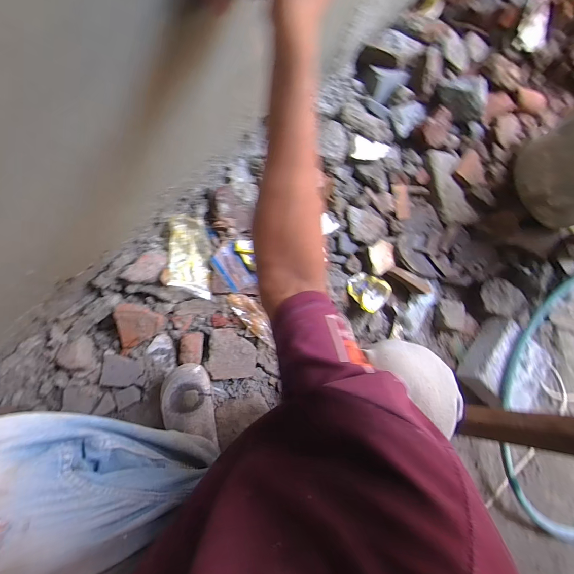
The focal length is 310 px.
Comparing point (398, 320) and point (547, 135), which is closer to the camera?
point (398, 320)

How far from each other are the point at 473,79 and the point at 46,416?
3.902 feet

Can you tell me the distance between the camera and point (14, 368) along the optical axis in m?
0.57

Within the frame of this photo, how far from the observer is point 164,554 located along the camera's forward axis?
10.18 inches

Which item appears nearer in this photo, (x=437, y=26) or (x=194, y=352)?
(x=194, y=352)

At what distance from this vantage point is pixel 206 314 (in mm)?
683

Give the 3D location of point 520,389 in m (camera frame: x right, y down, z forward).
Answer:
(0.601, 0.263, 0.798)

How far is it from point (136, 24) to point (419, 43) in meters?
0.90

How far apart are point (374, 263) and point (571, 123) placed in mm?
592

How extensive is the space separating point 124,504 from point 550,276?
1.17 meters

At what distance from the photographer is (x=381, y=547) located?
0.17 meters

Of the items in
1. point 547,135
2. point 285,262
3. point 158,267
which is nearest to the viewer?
point 285,262

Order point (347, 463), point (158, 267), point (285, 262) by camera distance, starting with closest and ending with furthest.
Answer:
point (347, 463) < point (285, 262) < point (158, 267)

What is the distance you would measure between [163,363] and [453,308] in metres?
0.73

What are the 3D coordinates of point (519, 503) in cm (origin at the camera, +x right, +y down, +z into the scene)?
(58.6, 54.4, 77.9)

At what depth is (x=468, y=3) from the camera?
920mm

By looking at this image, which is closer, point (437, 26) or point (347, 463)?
point (347, 463)

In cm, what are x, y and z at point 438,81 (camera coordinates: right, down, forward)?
(42.3, -57.3, 86.4)

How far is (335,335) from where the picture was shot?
271 millimetres

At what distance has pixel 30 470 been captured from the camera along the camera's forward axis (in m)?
0.27

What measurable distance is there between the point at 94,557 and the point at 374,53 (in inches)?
43.84

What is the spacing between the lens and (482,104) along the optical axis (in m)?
0.85

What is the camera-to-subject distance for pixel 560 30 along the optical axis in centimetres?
87.1
